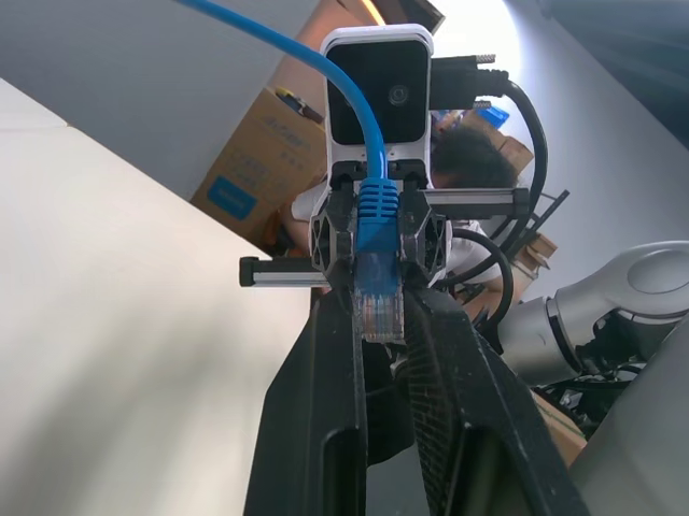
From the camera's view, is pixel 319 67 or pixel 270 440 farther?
pixel 319 67

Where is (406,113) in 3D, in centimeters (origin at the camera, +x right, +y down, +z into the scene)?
(2.6, -6.3, 18.1)

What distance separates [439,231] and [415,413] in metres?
0.056

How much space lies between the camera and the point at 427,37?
17.1 cm

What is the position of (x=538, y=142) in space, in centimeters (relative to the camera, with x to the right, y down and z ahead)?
(7.6, -4.6, 16.6)

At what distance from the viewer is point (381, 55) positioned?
0.561 feet

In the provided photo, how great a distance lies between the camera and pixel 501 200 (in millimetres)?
160

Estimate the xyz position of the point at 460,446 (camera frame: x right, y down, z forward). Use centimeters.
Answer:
(1.6, 2.7, 6.0)

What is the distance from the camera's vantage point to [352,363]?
0.220ft

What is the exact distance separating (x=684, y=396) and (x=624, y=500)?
3.02 inches

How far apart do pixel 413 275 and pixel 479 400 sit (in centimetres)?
3.9

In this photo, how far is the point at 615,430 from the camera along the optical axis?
10.87 inches

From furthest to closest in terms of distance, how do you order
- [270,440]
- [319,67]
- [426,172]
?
1. [426,172]
2. [319,67]
3. [270,440]

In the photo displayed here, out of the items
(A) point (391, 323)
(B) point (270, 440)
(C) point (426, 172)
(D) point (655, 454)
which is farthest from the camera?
(D) point (655, 454)

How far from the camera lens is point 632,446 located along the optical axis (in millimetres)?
267

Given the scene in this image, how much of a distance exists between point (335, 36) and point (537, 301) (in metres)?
0.249

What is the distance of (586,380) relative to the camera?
1.018 feet

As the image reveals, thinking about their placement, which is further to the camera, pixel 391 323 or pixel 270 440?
pixel 391 323

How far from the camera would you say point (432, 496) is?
7.1 centimetres

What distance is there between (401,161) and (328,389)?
0.139 m

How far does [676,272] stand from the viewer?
268 millimetres

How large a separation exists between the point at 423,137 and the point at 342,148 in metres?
0.036
